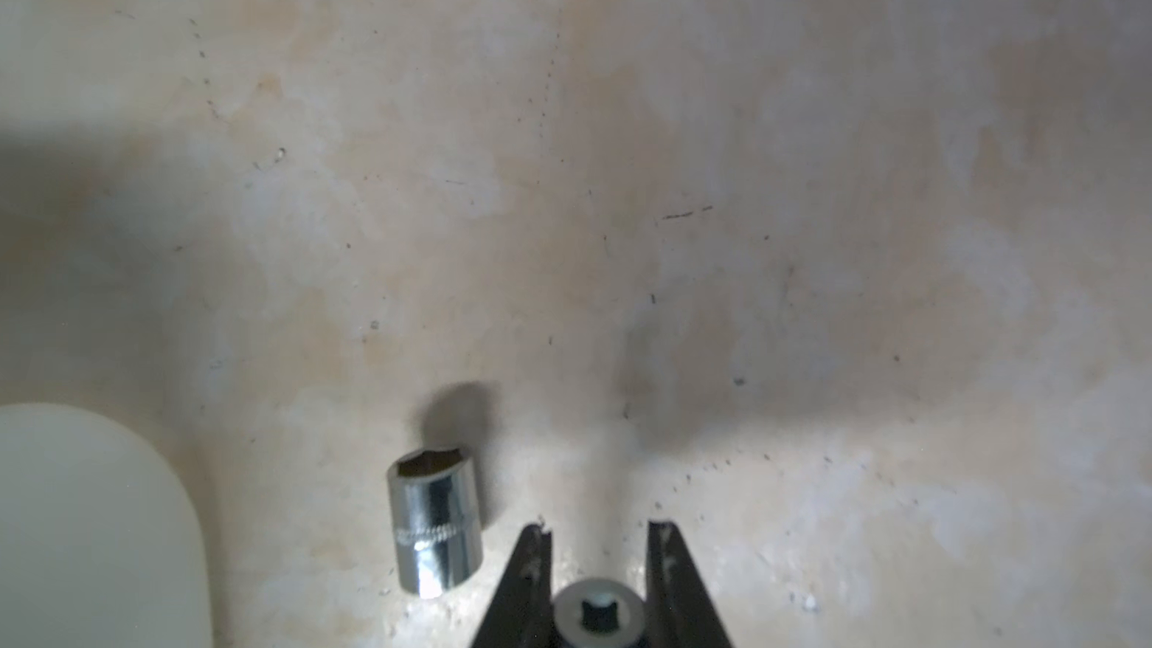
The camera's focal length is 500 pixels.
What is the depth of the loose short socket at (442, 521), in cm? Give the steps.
Real span ≈ 2.0 cm
Edge pixels: (391, 526), (480, 518)
Span in the image = √((480 - 391)² + (526 - 518)²) = 89 px
Depth = focal length · real span / span in the image = 500 · 2.0 / 89 = 11.2 cm
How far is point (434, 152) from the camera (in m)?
0.127
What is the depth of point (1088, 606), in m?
0.126
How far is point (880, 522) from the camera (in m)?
0.127
